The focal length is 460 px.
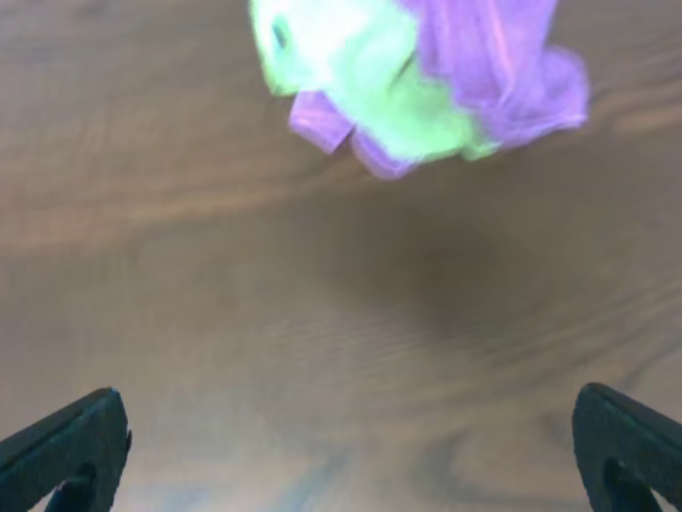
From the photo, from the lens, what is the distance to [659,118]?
0.349 meters

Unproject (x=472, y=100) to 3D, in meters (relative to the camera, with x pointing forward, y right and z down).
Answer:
(0.312, 0.089, -0.106)

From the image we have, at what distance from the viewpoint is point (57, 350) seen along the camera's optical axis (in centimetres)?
31.2

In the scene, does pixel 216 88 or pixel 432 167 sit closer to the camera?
pixel 432 167

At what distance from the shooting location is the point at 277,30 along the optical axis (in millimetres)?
319

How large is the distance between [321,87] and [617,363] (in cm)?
26.9

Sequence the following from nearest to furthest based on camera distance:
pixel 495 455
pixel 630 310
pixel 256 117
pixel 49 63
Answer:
pixel 495 455
pixel 630 310
pixel 256 117
pixel 49 63

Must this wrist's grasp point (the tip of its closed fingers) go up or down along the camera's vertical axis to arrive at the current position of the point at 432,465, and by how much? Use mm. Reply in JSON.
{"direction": "down", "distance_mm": 90}

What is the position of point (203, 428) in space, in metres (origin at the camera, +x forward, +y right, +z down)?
(0.288, -0.086, 0.108)

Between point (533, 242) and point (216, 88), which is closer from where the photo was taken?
point (533, 242)

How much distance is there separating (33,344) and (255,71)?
0.883 ft

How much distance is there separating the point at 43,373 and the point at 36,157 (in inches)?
7.03

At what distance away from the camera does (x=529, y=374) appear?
288 mm

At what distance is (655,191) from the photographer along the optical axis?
32.8cm

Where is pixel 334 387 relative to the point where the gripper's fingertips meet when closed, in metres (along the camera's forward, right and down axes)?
(0.198, -0.004, 0.049)

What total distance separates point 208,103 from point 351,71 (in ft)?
0.444

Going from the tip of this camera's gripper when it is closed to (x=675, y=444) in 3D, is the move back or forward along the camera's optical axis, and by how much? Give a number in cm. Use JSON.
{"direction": "back", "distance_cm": 2.8}

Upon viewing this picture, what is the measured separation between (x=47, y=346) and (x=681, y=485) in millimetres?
354

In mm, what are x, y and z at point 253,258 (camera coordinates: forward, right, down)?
(329, -62, 2)

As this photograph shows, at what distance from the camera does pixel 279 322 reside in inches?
12.22

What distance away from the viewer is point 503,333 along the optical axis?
29.8 centimetres

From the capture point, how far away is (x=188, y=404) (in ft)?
0.965

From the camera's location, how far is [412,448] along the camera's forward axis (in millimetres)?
276

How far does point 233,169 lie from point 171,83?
10.8 centimetres

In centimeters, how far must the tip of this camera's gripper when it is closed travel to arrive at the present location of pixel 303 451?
20.5

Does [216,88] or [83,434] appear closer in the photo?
[83,434]

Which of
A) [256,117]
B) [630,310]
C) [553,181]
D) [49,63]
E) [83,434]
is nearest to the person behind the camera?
[83,434]
